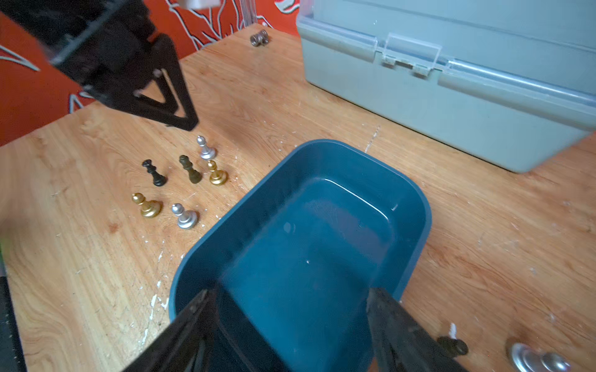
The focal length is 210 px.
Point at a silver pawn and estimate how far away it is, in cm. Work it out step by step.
Position in the image: (187, 216)
Edge pixels: (172, 211), (195, 224)
Span in pixels = √((195 − 172)² + (224 − 211)²) = 26 px
Physical span ≈ 3.5 cm
Depth = focal length × physical span / span in pixels = 210 × 3.5 / 26 = 28.3 cm
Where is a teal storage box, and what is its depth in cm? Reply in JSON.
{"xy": [481, 73], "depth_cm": 24.6}
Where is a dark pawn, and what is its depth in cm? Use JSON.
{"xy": [160, 180], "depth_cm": 32.6}
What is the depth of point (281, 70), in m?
0.512
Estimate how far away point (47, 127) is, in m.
0.435
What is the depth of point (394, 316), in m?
0.076
